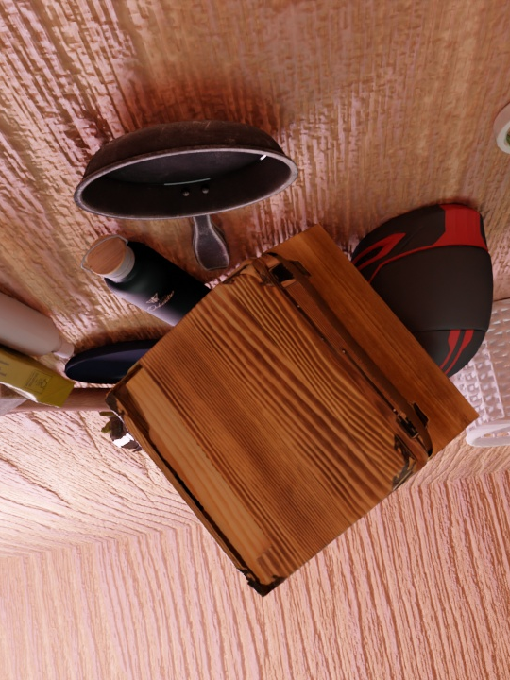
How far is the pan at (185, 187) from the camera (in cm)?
81.4
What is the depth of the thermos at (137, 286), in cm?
94.2
